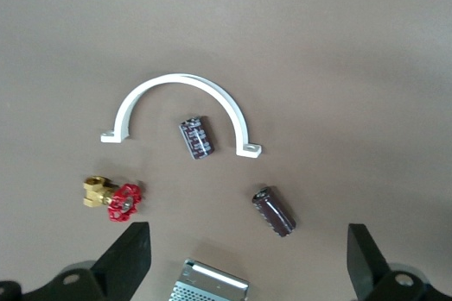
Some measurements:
Relative to the dark brown cylindrical capacitor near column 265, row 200, tell me if the red valve handle is right or left in the image.
Answer: Left
Can you tell me if the dark brown cylindrical capacitor is narrow enough for a gripper that opens to 3 in? Answer yes or no.
Answer: Yes
Horizontally in the image, is the red valve handle on the left or the right of the white curved clip?
Answer: Left
Looking from the white curved clip in the image, is the red valve handle up or down?
Answer: Down
Using the white curved clip as the origin, is the dark brown cylindrical capacitor up or down along the image's vertical axis?
Answer: Down
